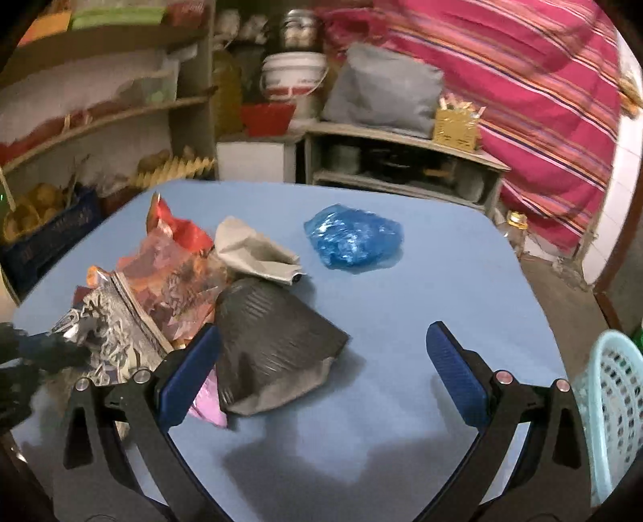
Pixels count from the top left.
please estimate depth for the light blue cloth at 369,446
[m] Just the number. 0.121
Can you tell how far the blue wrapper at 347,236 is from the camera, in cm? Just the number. 25.5
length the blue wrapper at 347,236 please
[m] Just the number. 0.112
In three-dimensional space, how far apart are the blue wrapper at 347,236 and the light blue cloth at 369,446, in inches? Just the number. 7.7
